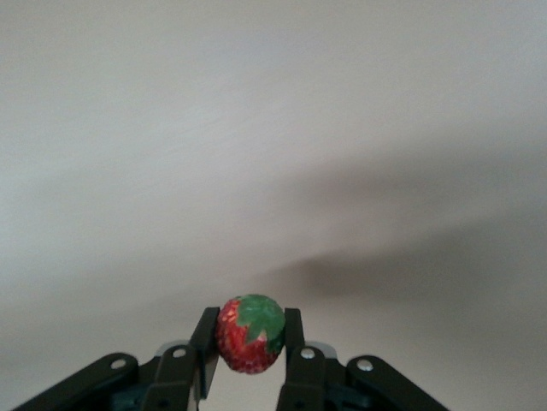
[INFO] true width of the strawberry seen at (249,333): 29 mm.
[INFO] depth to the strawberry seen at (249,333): 136 mm.
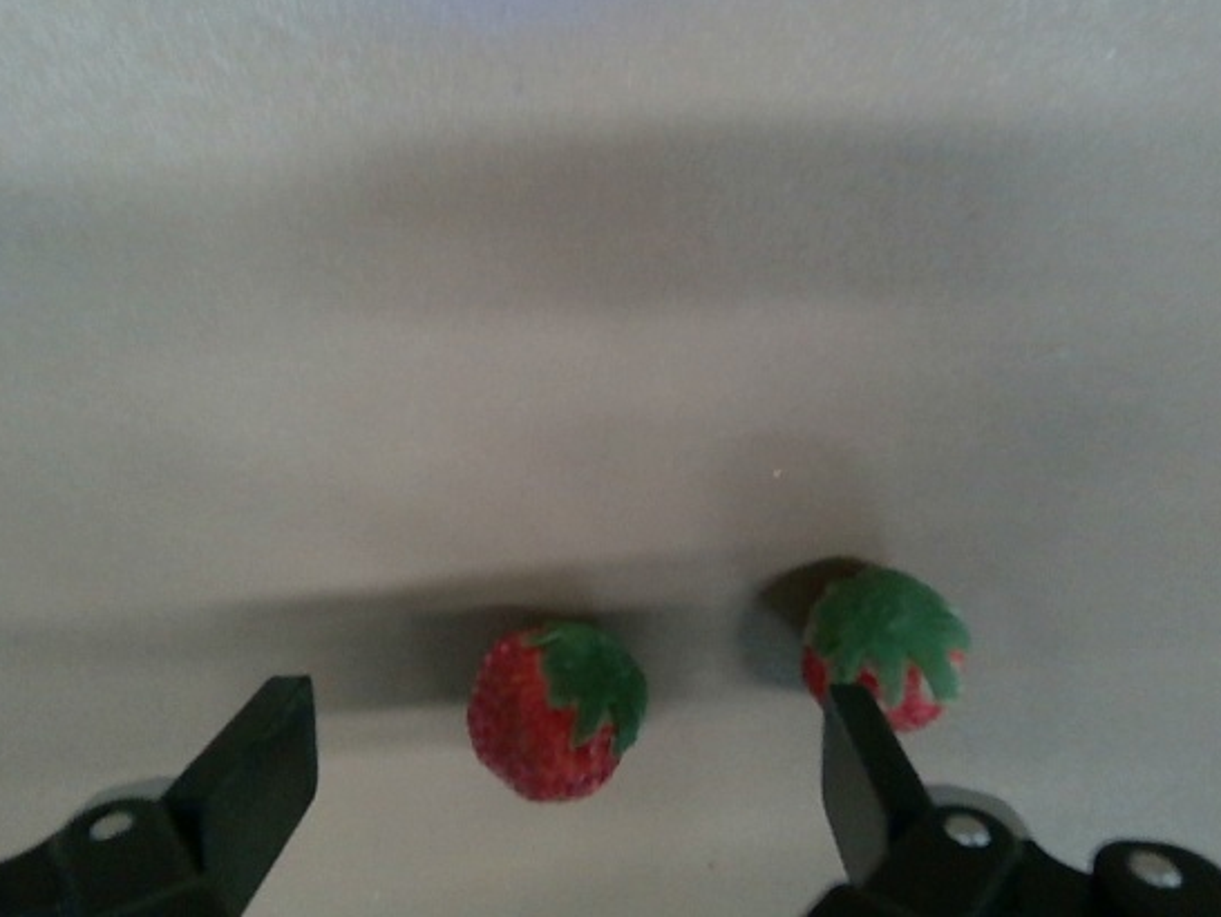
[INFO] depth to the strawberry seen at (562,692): 155 mm.
